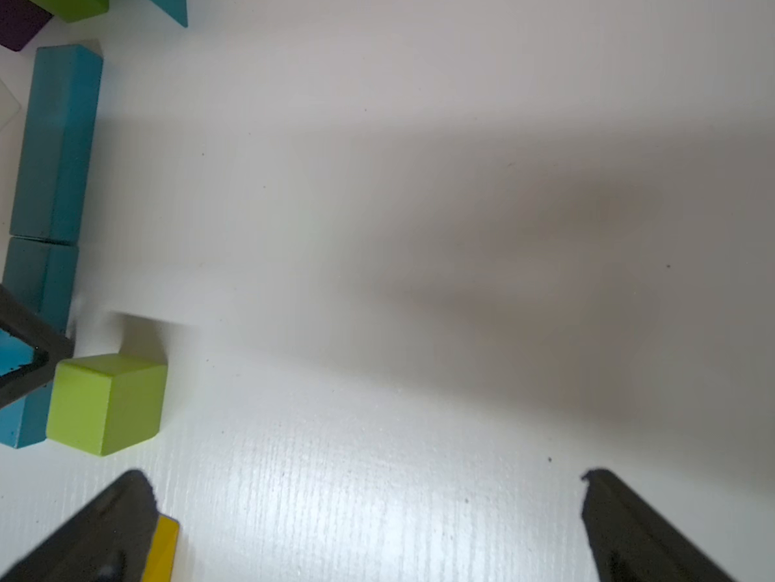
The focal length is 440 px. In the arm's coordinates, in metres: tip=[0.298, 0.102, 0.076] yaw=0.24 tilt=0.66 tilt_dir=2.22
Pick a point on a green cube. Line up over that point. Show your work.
Green cube: pixel (110, 388)
Spot straight below the gripper: (411, 426)
Gap right in the picture ≈ -0.113 m
Gap up in the picture ≈ 0.010 m
Picture right, in the arm's axes = (cos(yaw), sin(yaw)) = (cos(0.24), sin(0.24)) = (0.971, 0.238)
Picture up, in the arm's axes = (-sin(yaw), cos(yaw)) = (-0.238, 0.971)
Move = gap right · picture right + gap up · picture up = -0.113 · (0.971, 0.238) + 0.010 · (-0.238, 0.971) = (-0.112, -0.017) m
New position = tip + move = (0.298, 0.102) + (-0.112, -0.017) = (0.186, 0.085) m
Length of the move = √((-0.112)² + (-0.017)²) = 0.113 m
Lined up to begin with (within 0.02 m)? 0.113 ≥ 0.02, so no
